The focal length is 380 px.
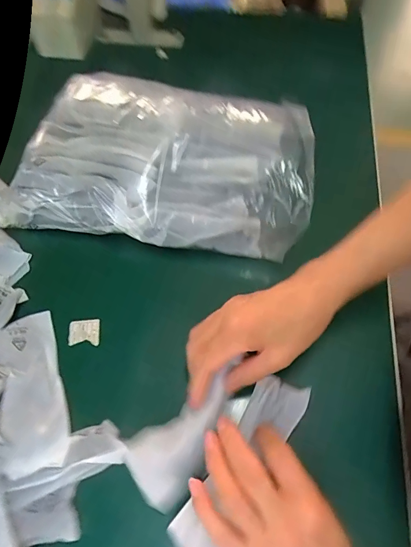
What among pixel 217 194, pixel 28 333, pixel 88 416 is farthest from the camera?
pixel 88 416

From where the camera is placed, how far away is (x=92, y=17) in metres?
0.476

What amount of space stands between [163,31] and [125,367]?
0.493 metres

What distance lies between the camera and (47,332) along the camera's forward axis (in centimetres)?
35.7

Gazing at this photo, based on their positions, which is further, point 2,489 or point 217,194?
point 217,194

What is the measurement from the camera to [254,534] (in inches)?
9.76

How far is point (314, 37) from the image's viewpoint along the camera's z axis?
1.972 ft

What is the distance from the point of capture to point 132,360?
24.02 inches

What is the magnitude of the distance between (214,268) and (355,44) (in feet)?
1.538

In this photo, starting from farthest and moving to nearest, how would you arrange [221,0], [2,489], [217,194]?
[221,0], [217,194], [2,489]

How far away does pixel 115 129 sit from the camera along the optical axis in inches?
15.40

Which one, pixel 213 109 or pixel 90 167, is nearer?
pixel 90 167

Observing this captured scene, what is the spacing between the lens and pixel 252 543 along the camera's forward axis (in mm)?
246

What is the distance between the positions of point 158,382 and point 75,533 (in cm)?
33.2

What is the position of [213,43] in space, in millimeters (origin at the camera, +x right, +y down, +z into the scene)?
(13, -414, 682)

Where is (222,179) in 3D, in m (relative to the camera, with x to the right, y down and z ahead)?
(0.018, -0.100, 0.402)

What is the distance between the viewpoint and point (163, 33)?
50.7cm

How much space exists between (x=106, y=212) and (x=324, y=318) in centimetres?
22.6

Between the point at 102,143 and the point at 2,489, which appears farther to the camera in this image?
the point at 102,143

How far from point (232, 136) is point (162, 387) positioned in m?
0.403

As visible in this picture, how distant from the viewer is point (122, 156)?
0.375m

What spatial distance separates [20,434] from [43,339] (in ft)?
0.279

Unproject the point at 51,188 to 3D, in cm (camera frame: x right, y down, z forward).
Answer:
(-15.1, -8.3, 36.5)
